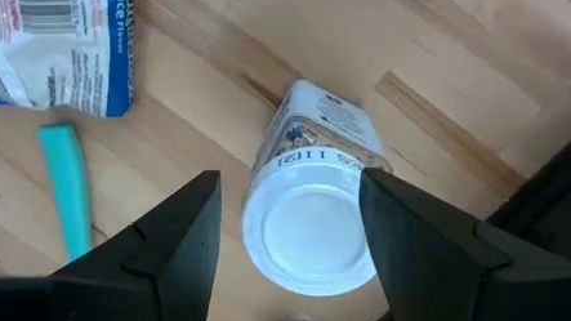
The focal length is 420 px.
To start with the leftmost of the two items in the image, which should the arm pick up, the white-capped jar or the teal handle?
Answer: the teal handle
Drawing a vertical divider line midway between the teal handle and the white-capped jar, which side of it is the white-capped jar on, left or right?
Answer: right
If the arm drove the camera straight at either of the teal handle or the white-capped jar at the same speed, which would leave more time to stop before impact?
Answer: the teal handle
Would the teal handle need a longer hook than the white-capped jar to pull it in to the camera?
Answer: yes
